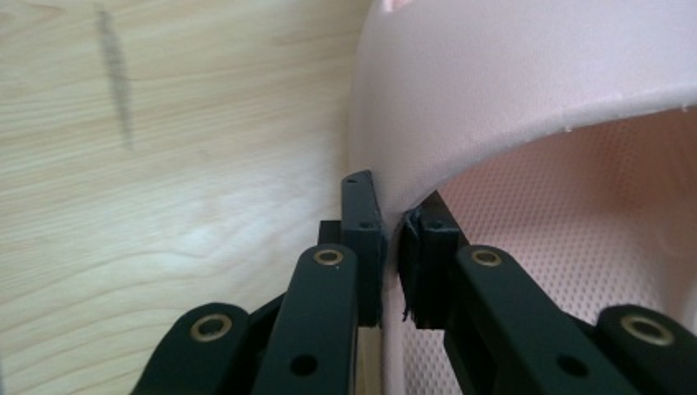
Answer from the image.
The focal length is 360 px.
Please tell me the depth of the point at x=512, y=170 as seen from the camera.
7.7in.
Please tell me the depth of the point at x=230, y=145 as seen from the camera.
7.5in.
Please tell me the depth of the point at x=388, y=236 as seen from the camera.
3.6in.
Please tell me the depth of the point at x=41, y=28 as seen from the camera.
7.6in.
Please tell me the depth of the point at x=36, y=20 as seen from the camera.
7.7in.
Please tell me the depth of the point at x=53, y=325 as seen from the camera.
6.2in.
